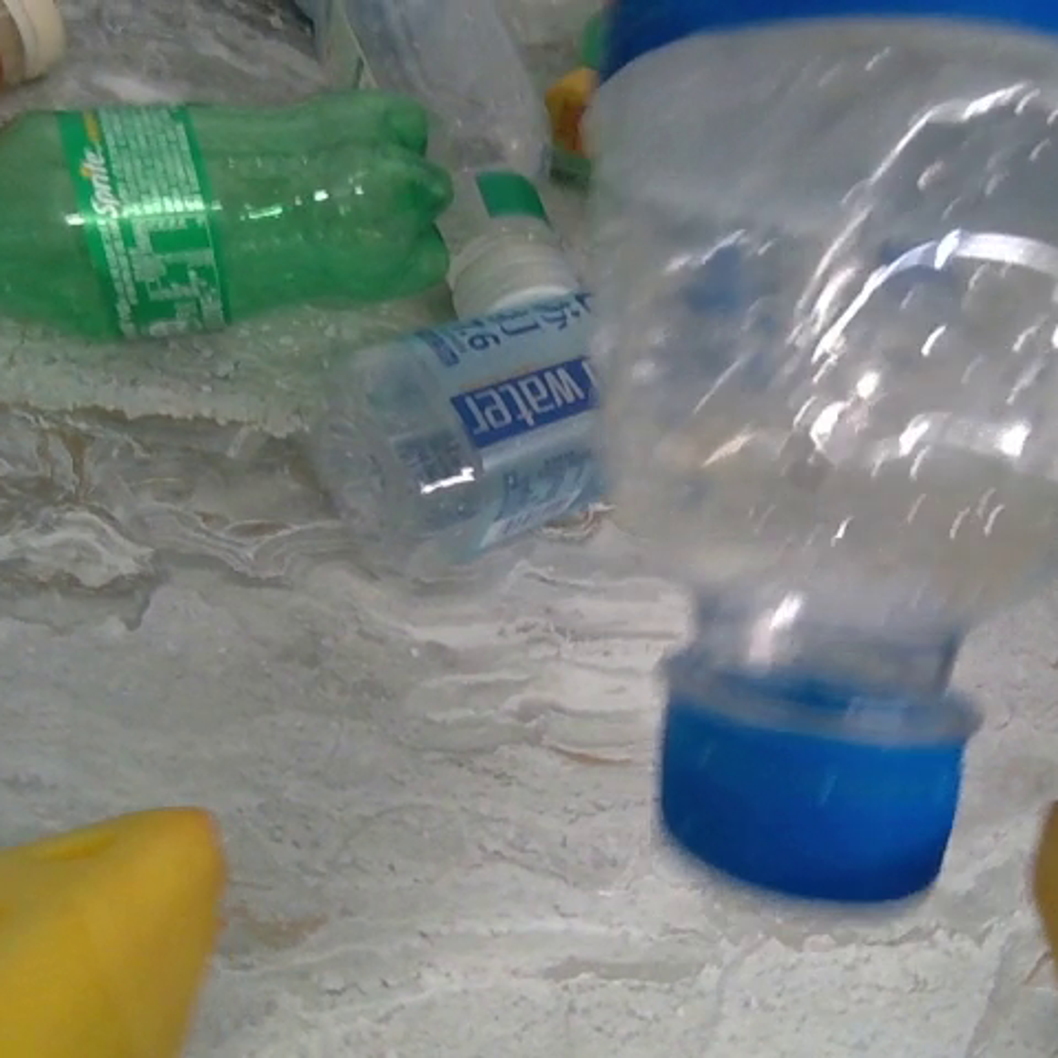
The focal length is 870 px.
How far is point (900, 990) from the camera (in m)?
0.26
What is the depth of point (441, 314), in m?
0.31
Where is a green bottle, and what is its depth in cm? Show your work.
Location: (181, 210)
Endpoints: (164, 107), (179, 333)
Size in the image = sqrt((179 - 164)**2 + (333 - 107)**2) = 226 px
Real size ~ 5.9 cm
Distance from the camera = focal length * real size / size in the image = 870 * 5.9 / 226 = 22.7 cm
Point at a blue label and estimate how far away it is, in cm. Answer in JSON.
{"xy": [481, 433], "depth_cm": 22.2}
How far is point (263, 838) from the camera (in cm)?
21.1
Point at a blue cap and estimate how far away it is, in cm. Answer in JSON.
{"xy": [816, 794], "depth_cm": 7.7}
